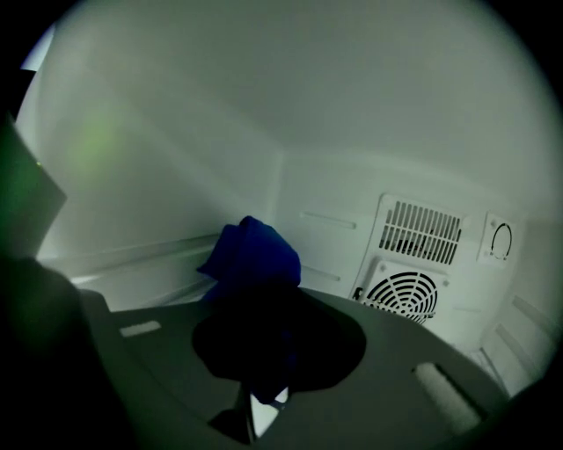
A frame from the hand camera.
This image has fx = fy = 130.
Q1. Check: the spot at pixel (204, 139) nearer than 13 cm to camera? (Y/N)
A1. Y

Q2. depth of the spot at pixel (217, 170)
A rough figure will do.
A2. 9 cm

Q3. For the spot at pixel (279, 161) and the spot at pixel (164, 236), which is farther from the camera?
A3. the spot at pixel (279, 161)

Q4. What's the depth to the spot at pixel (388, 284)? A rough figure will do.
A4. 10 cm

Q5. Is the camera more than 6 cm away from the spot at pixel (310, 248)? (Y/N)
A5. Y

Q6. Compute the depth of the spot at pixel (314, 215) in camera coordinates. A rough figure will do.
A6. 13 cm

